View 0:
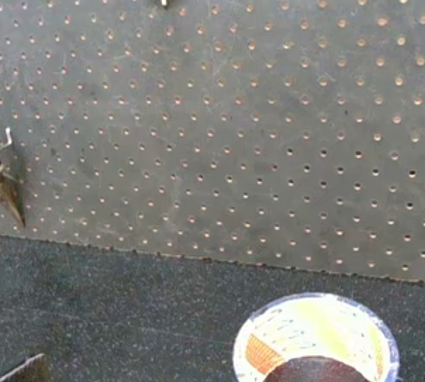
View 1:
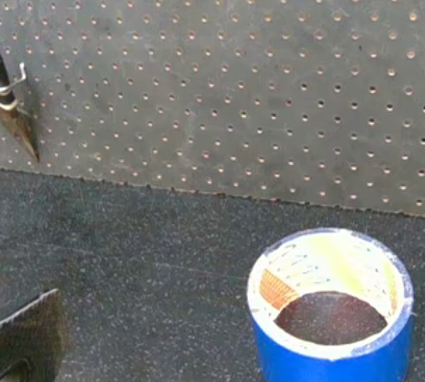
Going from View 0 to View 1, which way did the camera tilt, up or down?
down

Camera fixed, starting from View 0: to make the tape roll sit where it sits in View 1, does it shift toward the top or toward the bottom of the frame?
toward the top

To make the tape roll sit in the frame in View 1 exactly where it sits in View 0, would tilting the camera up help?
yes

